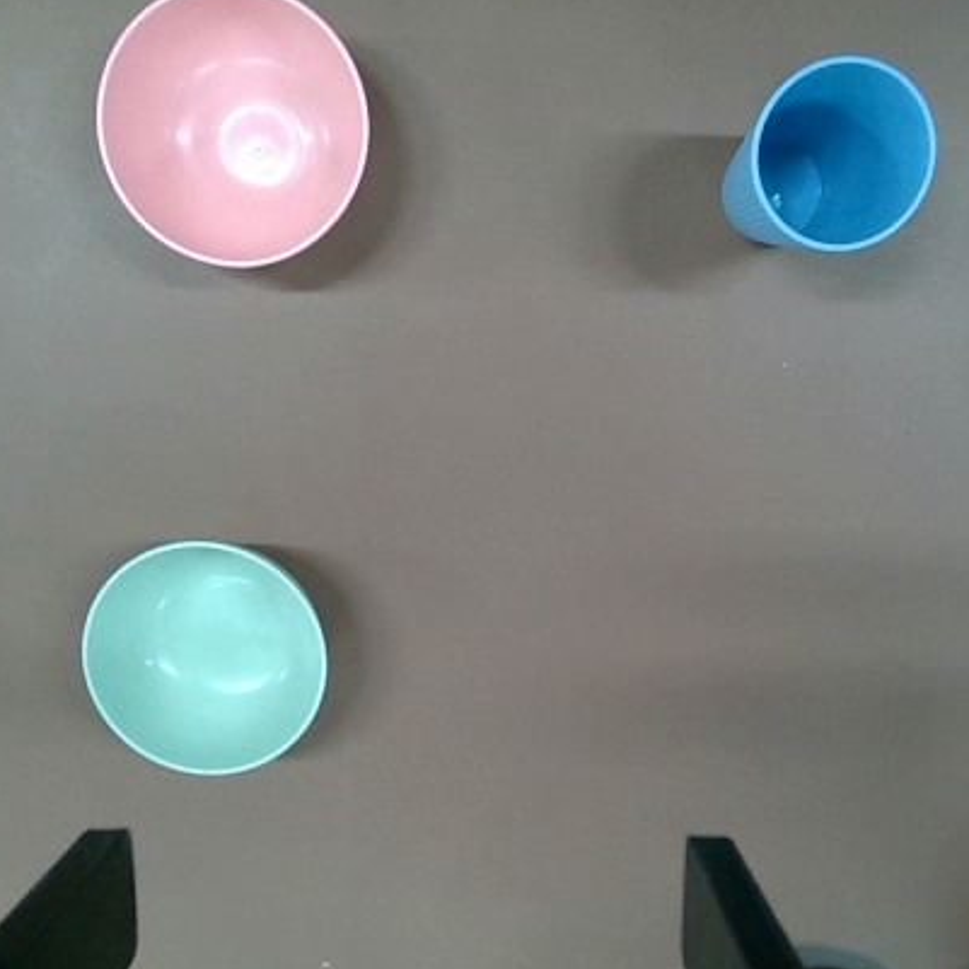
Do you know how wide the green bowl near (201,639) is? 0.134 m
